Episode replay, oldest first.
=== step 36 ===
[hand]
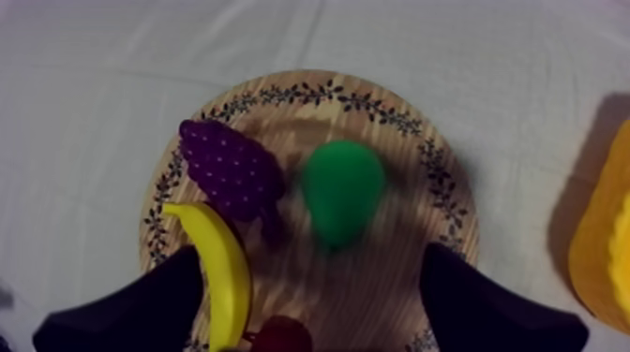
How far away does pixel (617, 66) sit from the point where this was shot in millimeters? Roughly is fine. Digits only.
292
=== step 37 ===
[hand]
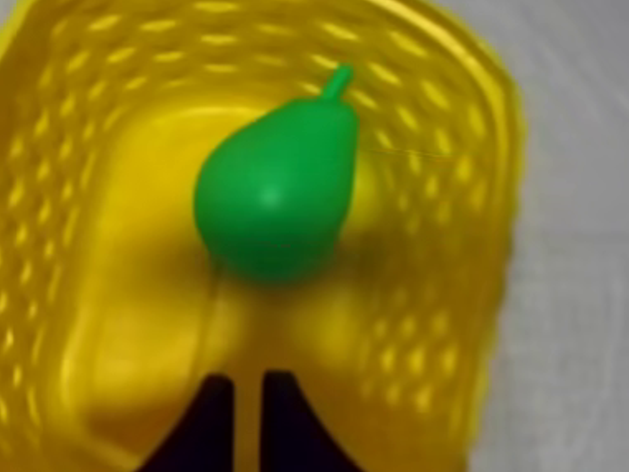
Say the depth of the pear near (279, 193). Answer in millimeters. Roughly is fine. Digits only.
238
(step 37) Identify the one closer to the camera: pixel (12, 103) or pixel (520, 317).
pixel (12, 103)
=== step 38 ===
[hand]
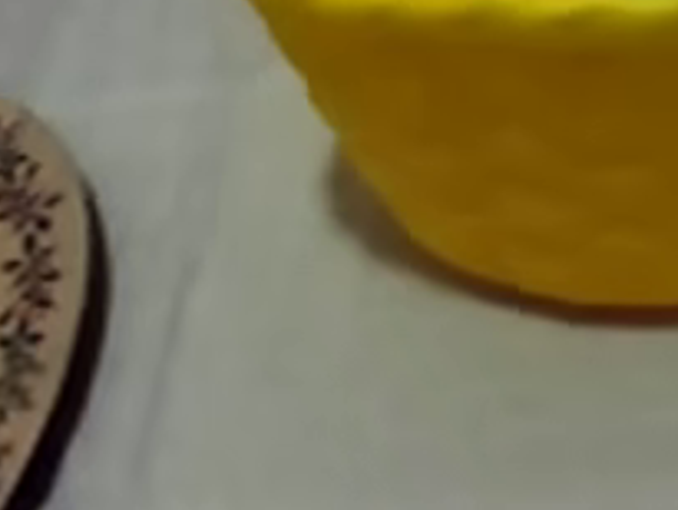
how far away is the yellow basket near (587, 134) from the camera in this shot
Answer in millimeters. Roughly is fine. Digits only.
283
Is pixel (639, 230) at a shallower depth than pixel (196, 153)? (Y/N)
Y
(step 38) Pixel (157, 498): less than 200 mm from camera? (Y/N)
N
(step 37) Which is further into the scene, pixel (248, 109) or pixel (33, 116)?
pixel (248, 109)
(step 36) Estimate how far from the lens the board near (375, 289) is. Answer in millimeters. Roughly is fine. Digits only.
286
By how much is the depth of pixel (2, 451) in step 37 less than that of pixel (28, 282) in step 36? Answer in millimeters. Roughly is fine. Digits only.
142
